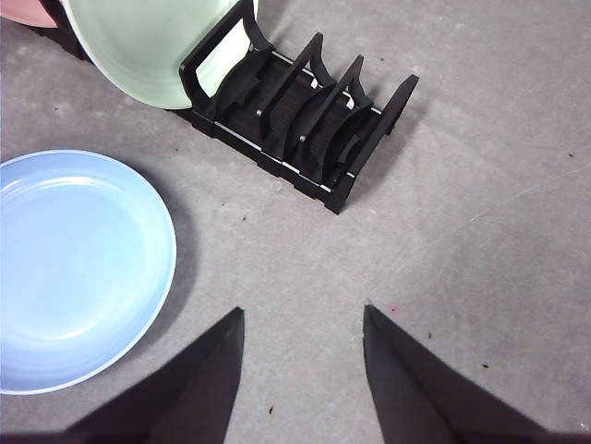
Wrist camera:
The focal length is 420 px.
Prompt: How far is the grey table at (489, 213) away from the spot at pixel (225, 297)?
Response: 27cm

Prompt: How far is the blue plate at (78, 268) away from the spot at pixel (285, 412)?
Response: 21cm

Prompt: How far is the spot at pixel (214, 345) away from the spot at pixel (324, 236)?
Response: 30cm

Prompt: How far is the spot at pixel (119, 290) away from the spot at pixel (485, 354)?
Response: 32cm

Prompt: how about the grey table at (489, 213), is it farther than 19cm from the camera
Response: yes

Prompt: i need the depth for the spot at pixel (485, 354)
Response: 36cm

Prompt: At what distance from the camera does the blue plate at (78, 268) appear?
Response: 35cm

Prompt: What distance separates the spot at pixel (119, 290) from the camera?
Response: 35cm

